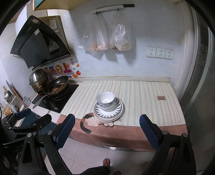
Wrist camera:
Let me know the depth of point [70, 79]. 37.9 inches
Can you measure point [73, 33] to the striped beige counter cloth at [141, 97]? 31.8 inches
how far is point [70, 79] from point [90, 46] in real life 21.6 inches
